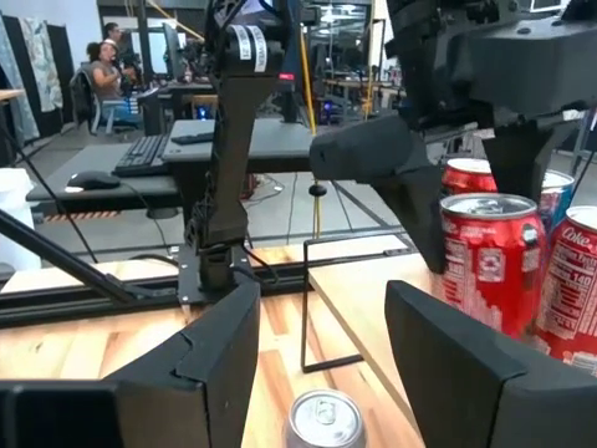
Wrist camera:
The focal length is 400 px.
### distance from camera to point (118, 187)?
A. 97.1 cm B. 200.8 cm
A

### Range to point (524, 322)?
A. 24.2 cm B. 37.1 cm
A

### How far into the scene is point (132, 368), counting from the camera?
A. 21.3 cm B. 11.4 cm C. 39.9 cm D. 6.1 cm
D

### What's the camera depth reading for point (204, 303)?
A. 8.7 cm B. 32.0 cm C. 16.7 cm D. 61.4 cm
D

